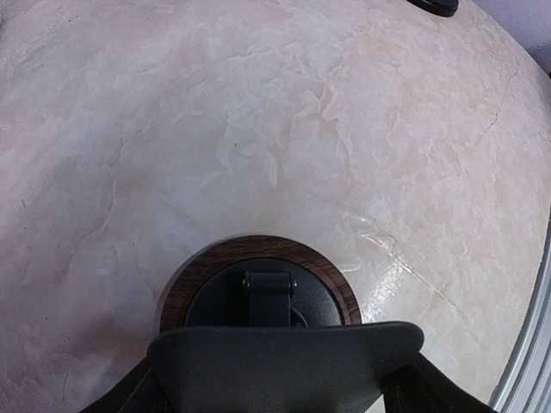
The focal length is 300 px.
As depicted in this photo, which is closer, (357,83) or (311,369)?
(311,369)

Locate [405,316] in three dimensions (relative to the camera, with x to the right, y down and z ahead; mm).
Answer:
(70, 59, 147)

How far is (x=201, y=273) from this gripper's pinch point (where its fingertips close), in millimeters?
51

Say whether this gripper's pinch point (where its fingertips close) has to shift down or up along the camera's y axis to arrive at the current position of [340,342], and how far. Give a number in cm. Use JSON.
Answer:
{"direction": "up", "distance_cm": 2.0}

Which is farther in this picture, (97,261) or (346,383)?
(97,261)

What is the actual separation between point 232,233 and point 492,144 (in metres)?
0.220

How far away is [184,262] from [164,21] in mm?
172

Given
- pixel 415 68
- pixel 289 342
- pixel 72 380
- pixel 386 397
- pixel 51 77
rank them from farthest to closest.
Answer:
pixel 415 68, pixel 51 77, pixel 72 380, pixel 386 397, pixel 289 342

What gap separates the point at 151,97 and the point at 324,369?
16.3 cm

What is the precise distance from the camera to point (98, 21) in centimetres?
17.4

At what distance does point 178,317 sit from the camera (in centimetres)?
11.8

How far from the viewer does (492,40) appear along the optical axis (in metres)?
0.278

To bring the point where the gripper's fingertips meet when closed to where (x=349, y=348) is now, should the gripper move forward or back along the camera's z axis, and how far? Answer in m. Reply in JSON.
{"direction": "back", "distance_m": 0.029}

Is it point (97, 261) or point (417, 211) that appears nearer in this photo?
point (97, 261)

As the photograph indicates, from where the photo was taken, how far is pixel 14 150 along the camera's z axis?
0.134 meters

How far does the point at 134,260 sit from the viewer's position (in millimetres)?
132

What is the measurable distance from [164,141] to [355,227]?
112 millimetres

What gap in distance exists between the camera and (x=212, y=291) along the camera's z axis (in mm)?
122

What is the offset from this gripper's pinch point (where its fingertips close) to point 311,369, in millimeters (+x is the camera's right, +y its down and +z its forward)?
(7, -10, -26)

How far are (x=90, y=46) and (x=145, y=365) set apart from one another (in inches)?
8.11

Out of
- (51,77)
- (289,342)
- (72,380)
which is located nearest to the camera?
(289,342)

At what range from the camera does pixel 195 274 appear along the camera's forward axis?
0.126 meters

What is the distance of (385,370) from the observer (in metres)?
0.073

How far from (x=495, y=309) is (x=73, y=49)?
0.343 m

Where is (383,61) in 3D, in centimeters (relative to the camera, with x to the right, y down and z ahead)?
(8.3, -11.3, 20.7)

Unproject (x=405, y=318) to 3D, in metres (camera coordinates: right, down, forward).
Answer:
(0.069, 0.060, 0.147)

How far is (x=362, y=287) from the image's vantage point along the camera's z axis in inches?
5.83
